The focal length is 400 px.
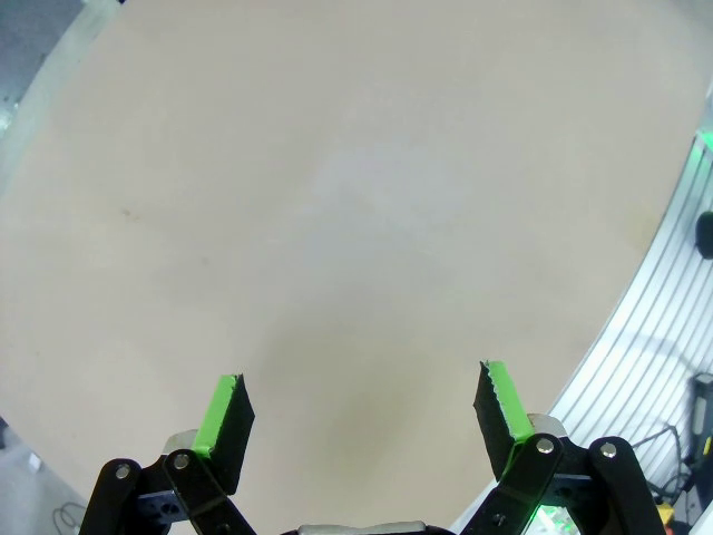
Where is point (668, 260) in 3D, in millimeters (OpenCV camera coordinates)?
(477, -20, 485)

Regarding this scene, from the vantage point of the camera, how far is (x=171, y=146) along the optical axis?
0.330 m

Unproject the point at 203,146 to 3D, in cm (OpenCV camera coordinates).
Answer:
(-13.7, -11.3, 33.2)

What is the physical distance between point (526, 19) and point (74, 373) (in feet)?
1.945

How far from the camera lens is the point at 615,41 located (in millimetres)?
336

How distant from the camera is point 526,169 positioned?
34.0 centimetres

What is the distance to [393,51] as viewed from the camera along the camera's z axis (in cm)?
33.2

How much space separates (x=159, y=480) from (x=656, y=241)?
0.642 metres

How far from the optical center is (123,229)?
13.08 inches

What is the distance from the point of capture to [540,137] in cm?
33.9

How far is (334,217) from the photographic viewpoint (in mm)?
337

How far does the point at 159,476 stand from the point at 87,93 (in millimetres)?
406

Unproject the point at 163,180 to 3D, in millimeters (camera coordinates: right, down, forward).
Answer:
(-175, -85, 332)

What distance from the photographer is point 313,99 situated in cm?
33.2

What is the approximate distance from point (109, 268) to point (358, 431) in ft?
0.912

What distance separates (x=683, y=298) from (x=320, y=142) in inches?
23.35

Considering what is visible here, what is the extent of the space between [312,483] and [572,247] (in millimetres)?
332

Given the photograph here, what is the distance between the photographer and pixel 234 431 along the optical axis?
11.5 centimetres
